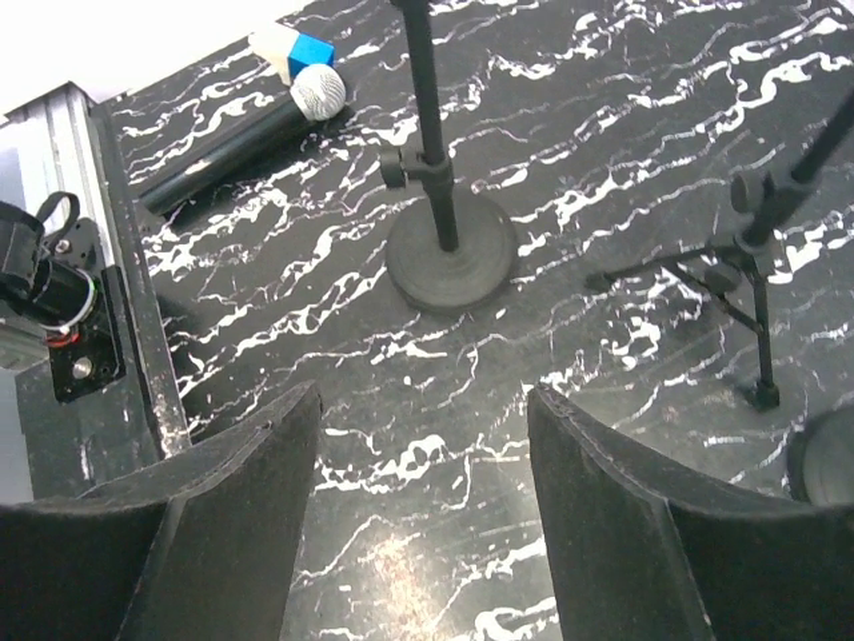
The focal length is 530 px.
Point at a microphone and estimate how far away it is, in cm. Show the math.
Pixel: (318, 92)
Opposite edges: (145, 208), (341, 77)
Apparent size = sqrt((341 - 145)^2 + (208 - 77)^2) = 236 px
Real size: about 23.7 cm
Distance = focal length * real size / apparent size = 530 * 23.7 / 236 = 53.2 cm
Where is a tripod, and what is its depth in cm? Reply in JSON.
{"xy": [771, 194], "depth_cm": 26.3}
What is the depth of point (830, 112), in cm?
44.3
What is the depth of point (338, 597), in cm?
38.9
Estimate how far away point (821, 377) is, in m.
0.376
